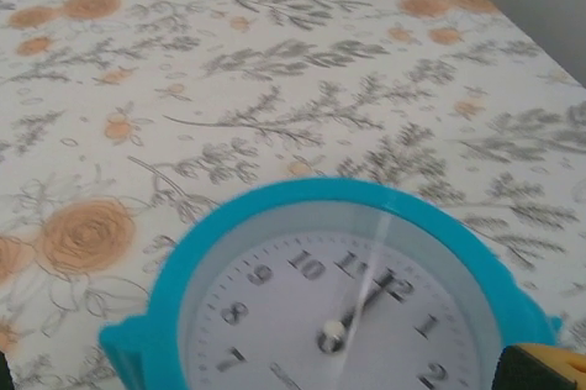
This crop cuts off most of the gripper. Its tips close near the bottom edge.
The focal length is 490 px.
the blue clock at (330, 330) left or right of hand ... Right.
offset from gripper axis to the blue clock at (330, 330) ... Right: 2.2 cm / down: 2.4 cm.
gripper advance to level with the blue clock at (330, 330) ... 3.9 cm.
